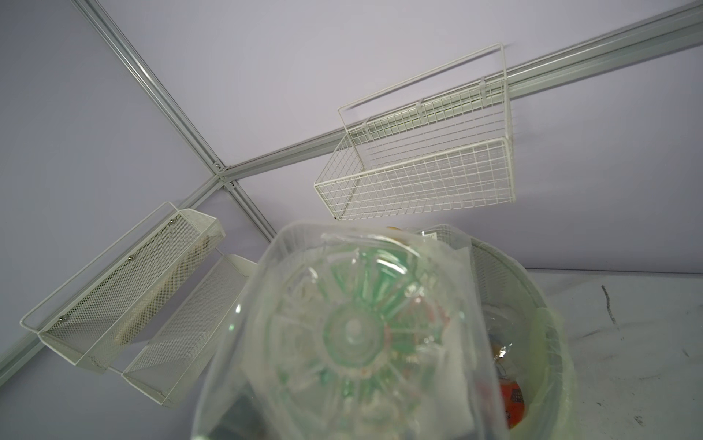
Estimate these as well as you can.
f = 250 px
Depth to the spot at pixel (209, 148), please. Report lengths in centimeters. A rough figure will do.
72 centimeters
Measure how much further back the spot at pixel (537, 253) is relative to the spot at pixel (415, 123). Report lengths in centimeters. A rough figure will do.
10 centimeters
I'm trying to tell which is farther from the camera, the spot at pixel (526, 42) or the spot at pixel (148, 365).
the spot at pixel (148, 365)
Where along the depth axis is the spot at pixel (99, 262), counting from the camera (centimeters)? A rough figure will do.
54 centimeters
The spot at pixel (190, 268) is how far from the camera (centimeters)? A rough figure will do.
56 centimeters
